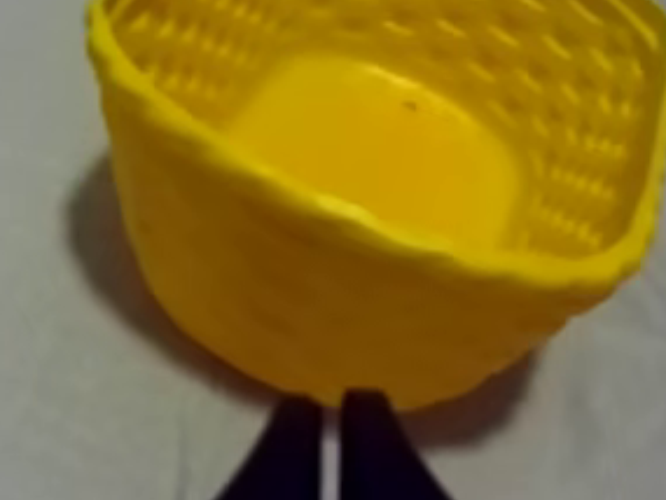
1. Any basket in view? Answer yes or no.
yes
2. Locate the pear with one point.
can't see any pear
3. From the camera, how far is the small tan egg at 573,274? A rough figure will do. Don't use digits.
not in this picture
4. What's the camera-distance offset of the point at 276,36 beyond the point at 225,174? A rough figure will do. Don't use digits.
one hundred sixty-one millimetres
